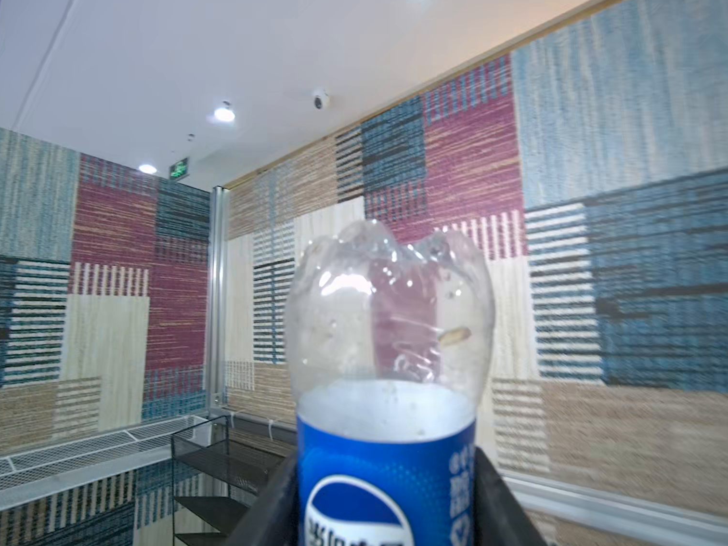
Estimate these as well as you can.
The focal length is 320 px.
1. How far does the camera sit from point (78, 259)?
0.697 m.
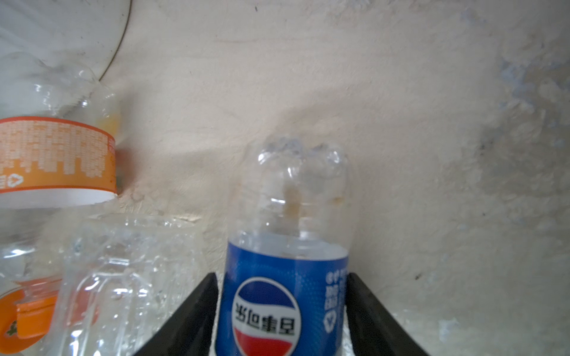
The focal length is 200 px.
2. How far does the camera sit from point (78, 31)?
0.158 m.
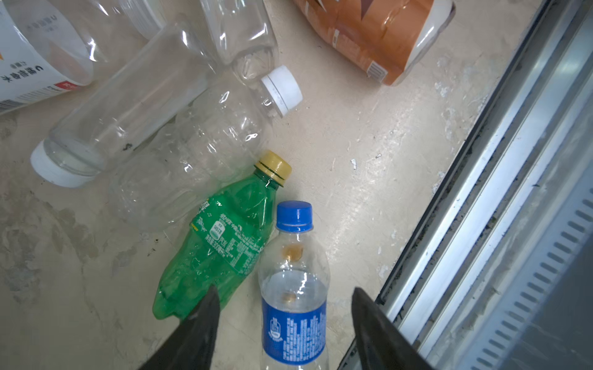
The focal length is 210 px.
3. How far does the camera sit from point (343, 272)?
0.211 m.
